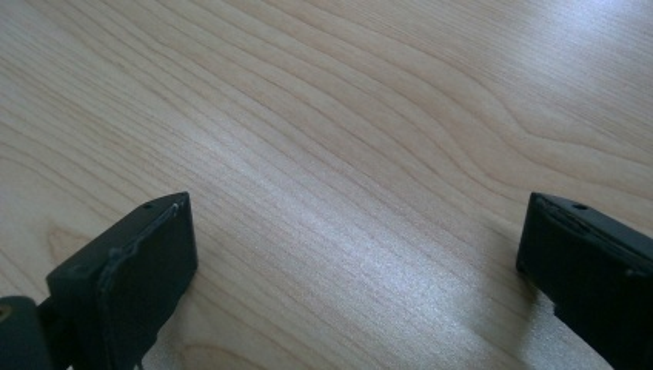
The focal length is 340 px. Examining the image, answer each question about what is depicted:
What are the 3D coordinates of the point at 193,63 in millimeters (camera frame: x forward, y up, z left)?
(134, 48, 53)

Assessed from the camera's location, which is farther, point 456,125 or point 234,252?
point 456,125

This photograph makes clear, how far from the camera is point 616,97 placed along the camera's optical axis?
0.125 m

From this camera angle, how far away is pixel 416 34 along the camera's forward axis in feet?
0.462

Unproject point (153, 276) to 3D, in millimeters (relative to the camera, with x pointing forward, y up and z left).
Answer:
(64, -18, 33)

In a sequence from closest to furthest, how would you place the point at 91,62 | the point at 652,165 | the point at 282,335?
the point at 282,335
the point at 652,165
the point at 91,62

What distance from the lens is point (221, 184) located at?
0.110m

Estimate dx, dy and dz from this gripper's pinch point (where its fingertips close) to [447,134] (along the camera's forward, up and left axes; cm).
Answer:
(0.6, 2.4, -3.4)

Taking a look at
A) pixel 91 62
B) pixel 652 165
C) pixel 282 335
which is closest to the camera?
pixel 282 335

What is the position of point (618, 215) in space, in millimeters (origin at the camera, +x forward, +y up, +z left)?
(104, -10, -92)

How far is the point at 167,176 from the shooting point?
11.1 centimetres

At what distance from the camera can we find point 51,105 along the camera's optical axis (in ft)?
0.409

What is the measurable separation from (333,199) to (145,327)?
0.203 ft

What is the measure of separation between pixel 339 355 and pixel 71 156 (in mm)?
110

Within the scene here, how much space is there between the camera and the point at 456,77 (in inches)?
5.12

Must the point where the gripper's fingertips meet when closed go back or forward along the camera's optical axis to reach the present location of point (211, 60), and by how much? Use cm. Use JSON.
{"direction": "forward", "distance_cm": 2.2}

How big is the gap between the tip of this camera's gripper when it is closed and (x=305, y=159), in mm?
22

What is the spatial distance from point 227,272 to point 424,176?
0.069 metres

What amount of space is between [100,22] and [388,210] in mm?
148

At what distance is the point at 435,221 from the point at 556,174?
0.046 m

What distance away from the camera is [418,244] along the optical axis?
101 mm

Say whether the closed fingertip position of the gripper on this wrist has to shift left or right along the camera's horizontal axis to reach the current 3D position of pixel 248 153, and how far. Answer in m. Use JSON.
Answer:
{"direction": "left", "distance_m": 0.035}

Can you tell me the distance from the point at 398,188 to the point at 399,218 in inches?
0.40

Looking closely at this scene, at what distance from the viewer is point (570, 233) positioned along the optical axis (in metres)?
0.068

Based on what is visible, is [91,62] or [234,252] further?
[91,62]

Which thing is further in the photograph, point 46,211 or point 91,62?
point 91,62

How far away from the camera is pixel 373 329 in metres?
0.090
